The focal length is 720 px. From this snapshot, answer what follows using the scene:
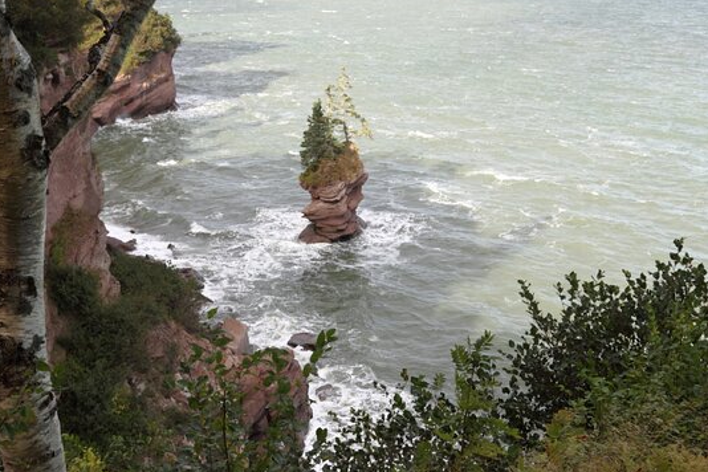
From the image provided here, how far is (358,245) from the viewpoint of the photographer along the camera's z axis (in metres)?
41.4

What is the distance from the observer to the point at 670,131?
5772 cm

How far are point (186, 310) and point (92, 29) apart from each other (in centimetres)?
1222

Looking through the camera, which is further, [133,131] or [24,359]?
[133,131]

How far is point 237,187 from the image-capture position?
49487mm

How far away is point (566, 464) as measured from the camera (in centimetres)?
698

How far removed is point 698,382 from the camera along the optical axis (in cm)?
872

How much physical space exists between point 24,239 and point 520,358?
28.0ft

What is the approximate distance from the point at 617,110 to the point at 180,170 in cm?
3836

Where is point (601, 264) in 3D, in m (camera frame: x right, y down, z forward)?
(12.88, 1.48, 37.88)

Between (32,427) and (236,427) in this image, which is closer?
(32,427)

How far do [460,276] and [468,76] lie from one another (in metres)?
44.5

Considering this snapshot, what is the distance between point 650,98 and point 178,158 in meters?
43.6

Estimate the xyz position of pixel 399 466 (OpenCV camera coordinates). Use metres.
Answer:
(0.44, 2.24, 7.06)

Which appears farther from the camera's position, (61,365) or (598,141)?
(598,141)

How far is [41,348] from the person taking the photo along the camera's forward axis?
463 cm

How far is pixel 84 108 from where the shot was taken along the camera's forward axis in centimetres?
474

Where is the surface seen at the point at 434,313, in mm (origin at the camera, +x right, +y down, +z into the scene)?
(3838, 3716, 34632)

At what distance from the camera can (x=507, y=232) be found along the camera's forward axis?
4200 centimetres

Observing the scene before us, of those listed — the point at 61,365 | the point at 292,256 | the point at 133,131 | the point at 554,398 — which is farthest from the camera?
the point at 133,131

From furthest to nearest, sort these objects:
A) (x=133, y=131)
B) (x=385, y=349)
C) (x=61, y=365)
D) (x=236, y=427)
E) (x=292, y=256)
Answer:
(x=133, y=131) > (x=292, y=256) > (x=385, y=349) > (x=236, y=427) > (x=61, y=365)

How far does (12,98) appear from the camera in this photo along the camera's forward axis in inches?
159

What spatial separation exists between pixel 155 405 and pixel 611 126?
49.4 m
